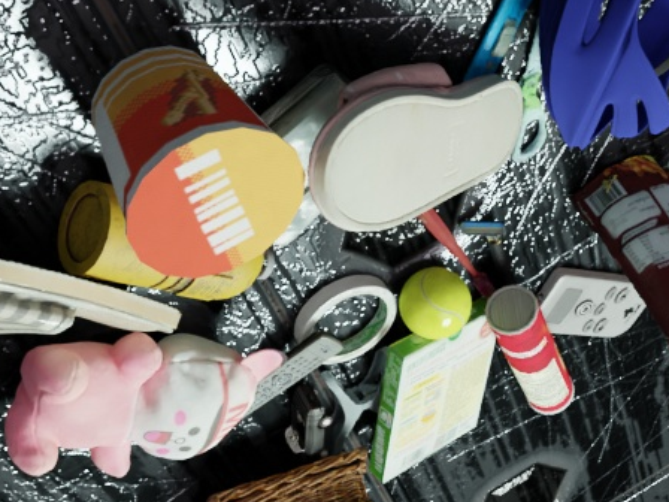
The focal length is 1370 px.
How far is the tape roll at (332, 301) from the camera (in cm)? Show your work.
Edges: (294, 320), (394, 320)
True size across the view ≈ 9.0 cm
Apparent size = 394 − 294 = 100 px
Distance from the camera = focal length × true size / apparent size = 1370 × 9.0 / 100 = 123.3 cm
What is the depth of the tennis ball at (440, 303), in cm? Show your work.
Edges: (398, 303), (473, 303)
True size across the view ≈ 6.8 cm
Apparent size = 473 − 398 = 75 px
Distance from the camera = focal length × true size / apparent size = 1370 × 6.8 / 75 = 124.2 cm
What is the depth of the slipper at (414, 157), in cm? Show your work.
Edges: (311, 197), (518, 83)
True size across the view ≈ 17.8 cm
Apparent size = √((518 − 311)² + (197 − 83)²) = 236 px
Distance from the camera = focal length × true size / apparent size = 1370 × 17.8 / 236 = 103.3 cm
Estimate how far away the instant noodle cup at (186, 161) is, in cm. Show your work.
Edges: (189, 50), (189, 277)
True size across the view ≈ 15.6 cm
Apparent size = 277 − 50 = 227 px
Distance from the camera = focal length × true size / apparent size = 1370 × 15.6 / 227 = 94.1 cm
